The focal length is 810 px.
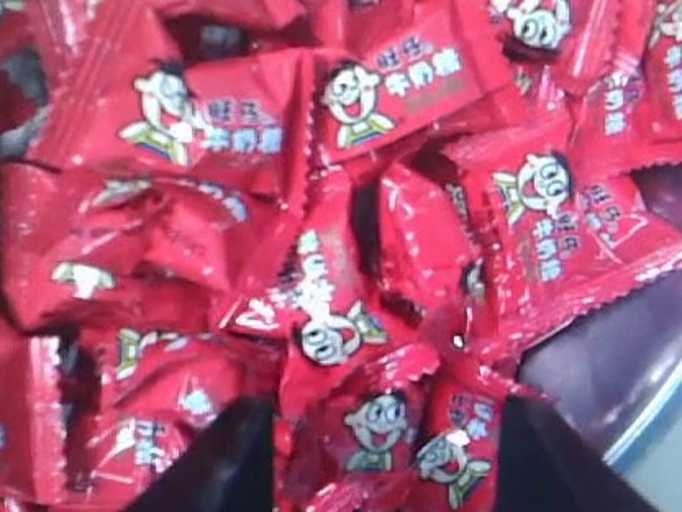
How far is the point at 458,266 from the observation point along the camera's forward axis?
15.0 cm

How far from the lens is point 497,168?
0.157m

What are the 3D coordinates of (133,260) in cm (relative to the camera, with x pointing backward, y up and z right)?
(-13.9, -0.1, -3.5)

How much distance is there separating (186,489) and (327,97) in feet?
0.255

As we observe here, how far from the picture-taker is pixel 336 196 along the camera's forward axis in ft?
0.507

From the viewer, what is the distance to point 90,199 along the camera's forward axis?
0.137 metres

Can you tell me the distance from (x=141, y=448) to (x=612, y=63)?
0.392 feet

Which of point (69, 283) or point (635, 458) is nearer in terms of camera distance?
point (69, 283)

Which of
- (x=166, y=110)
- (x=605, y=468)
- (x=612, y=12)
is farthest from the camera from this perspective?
(x=612, y=12)

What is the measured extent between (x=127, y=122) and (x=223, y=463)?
0.203ft

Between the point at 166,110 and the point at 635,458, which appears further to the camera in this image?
the point at 635,458

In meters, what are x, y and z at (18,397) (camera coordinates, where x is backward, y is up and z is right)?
(-0.147, -0.025, -0.056)

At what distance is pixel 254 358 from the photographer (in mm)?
154

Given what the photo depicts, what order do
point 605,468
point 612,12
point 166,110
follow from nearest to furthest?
point 605,468, point 166,110, point 612,12

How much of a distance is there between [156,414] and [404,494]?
1.96 inches

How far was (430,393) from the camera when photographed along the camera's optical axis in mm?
157

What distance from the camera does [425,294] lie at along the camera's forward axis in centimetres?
14.9

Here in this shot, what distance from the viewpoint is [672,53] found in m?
0.159

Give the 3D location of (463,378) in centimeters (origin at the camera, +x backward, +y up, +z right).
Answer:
(-16.4, -2.5, 2.5)

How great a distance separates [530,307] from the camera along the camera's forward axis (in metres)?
0.165

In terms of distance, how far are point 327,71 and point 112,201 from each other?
0.043m

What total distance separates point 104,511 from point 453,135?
97 mm

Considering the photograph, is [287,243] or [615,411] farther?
[615,411]
